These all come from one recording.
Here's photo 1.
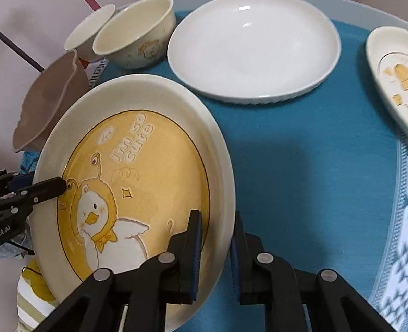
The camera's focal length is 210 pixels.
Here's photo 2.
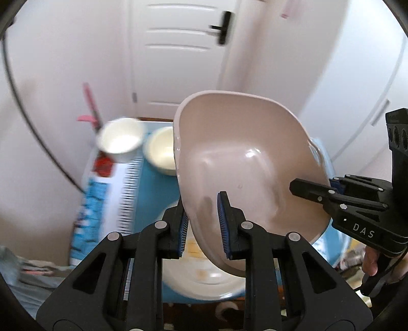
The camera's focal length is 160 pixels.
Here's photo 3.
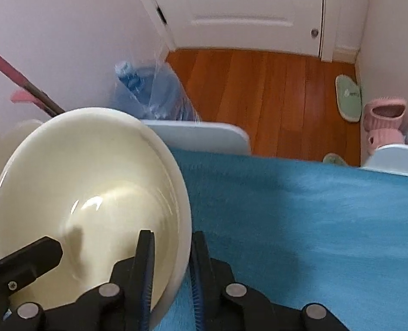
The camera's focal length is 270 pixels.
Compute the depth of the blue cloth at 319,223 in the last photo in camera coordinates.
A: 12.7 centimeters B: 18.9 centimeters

B

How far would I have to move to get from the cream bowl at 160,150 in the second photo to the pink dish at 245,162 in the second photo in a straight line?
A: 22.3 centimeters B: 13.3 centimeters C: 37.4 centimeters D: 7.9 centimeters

A

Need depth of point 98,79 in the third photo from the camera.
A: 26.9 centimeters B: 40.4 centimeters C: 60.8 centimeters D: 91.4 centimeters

D

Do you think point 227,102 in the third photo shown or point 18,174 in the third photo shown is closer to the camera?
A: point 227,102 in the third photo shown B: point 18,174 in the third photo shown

B

